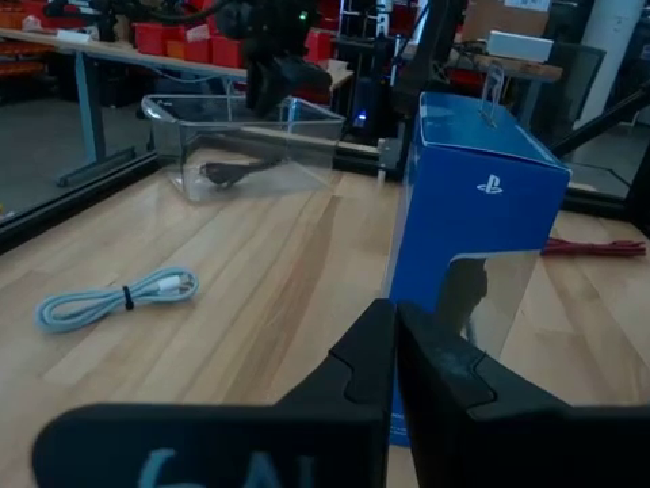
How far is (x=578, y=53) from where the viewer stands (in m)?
2.50

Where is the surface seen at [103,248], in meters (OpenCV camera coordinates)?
(-0.212, 0.005, 0.438)

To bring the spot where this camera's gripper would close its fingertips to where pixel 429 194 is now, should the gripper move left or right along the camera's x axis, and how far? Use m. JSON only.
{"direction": "right", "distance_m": 0.028}

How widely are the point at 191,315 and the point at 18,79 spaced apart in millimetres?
4990

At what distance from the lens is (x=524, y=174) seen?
0.592 feet

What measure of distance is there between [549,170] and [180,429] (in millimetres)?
184

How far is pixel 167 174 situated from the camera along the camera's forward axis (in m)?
0.62

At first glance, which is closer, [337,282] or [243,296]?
[243,296]

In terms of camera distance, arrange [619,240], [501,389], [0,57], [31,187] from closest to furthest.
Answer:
[501,389] → [619,240] → [31,187] → [0,57]

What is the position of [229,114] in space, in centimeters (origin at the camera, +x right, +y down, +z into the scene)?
(-13.2, -18.0, 62.5)

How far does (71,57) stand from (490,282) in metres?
5.27

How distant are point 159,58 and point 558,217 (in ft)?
7.07

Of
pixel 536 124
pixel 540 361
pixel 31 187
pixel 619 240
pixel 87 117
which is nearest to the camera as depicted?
pixel 540 361

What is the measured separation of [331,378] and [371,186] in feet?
2.07

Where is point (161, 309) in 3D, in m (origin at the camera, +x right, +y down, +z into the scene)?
(-0.131, 0.053, 0.364)

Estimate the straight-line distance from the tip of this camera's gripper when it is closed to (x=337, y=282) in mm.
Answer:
320

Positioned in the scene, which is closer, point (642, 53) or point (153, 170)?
point (153, 170)

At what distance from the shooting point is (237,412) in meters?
0.04

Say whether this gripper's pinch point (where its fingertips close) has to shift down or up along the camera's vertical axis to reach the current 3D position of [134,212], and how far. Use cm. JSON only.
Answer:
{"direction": "up", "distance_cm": 5.6}

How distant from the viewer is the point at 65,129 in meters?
3.67

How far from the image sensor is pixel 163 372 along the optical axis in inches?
12.04

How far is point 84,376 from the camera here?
29.7 centimetres

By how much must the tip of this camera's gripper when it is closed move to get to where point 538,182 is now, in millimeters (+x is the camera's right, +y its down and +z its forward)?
(72, -47, 73)

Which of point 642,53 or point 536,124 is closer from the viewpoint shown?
point 536,124

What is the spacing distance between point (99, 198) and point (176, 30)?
2.04m

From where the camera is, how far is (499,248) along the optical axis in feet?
0.65

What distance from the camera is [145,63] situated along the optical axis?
2245 mm
